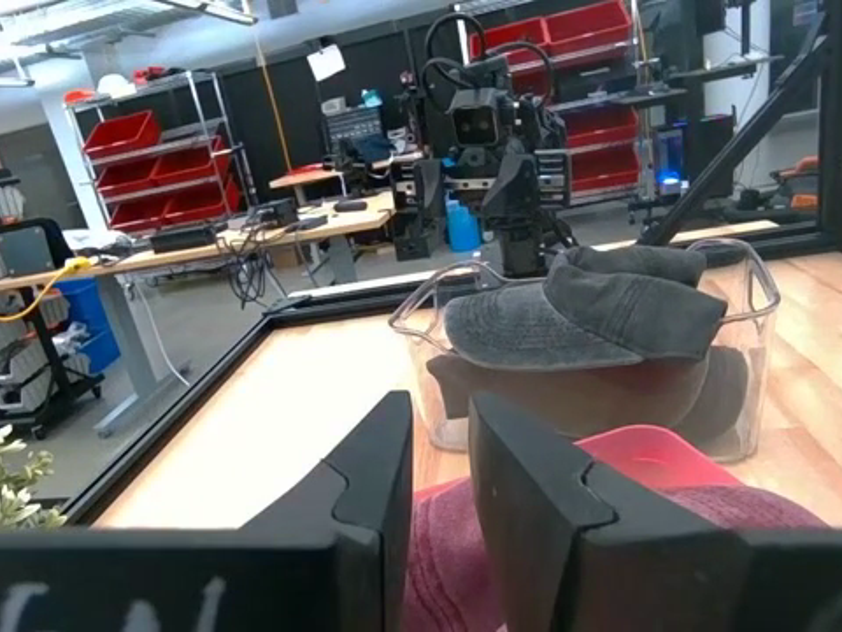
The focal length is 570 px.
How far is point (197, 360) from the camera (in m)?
3.192
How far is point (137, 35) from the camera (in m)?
4.649
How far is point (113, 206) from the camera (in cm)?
474.3
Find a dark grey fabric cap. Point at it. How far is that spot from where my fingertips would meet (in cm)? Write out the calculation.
Where the fingertips would meet: pixel (443, 421), depth ≈ 11.0 cm
Dark grey fabric cap: pixel (586, 318), depth ≈ 36.9 cm
Ahead = object depth - fingertip depth = 36.9 - 11.0 = 25.9 cm
Right of the fingertips ≈ 11.7 cm
Down from the fingertips ≈ -2.1 cm
Distance = √(ahead² + right² + down²) = √(25.9² + 11.7² + (-2.1)²) = 28.5 cm
